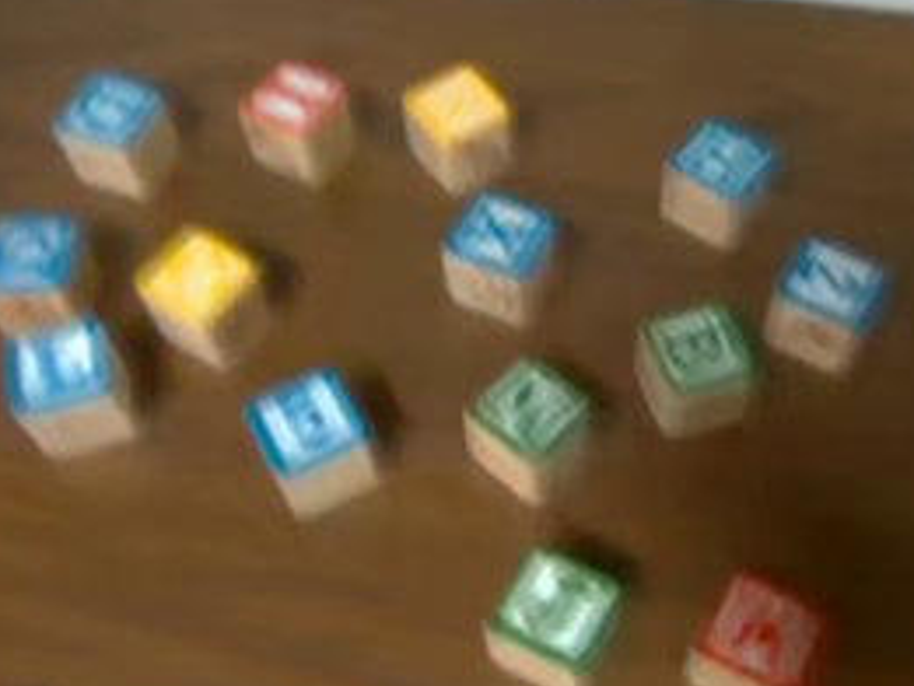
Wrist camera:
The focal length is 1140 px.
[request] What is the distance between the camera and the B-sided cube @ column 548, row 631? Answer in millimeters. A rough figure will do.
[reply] about 327 mm
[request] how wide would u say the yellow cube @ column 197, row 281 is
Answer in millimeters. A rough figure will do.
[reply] about 45 mm
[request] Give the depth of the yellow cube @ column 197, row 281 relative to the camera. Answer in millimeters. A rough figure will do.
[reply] about 386 mm
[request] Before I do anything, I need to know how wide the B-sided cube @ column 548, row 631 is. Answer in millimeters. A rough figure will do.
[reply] about 33 mm
